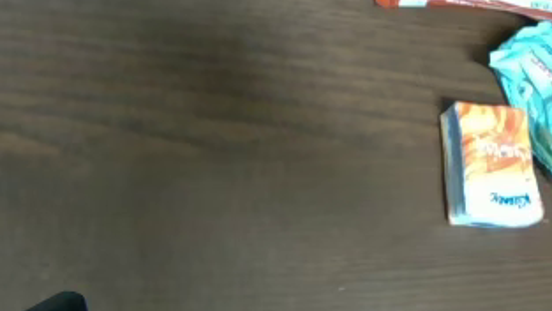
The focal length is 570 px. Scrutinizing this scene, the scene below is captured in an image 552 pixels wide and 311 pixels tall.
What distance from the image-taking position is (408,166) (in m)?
0.351

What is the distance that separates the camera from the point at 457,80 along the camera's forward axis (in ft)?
1.236

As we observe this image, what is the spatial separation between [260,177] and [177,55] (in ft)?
0.293

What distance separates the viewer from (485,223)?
1.064ft

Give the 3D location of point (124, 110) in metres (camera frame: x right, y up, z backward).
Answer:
(-0.083, 0.026, -0.338)

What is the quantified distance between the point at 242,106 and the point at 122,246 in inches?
4.00

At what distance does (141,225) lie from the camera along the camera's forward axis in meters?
0.319

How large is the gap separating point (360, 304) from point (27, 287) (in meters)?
0.169

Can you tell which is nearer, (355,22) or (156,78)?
(156,78)

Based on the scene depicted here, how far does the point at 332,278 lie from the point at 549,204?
155 millimetres

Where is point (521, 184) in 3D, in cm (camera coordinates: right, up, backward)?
(14.5, -1.8, -32.3)

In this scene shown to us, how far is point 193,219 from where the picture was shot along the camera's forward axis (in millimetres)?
324

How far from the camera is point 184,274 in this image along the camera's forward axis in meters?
0.314

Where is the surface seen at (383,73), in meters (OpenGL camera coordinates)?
(0.071, 0.054, -0.370)

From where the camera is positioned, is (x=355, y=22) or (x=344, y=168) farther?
(x=355, y=22)

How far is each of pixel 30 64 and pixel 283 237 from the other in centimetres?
17.0

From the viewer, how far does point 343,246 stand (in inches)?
12.99

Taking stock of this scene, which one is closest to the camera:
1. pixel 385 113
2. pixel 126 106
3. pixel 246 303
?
pixel 246 303

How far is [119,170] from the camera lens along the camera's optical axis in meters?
0.327

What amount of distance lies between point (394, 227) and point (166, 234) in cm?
12.9

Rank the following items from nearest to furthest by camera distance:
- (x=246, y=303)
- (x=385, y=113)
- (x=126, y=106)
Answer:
(x=246, y=303) → (x=126, y=106) → (x=385, y=113)

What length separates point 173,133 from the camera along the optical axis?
338mm
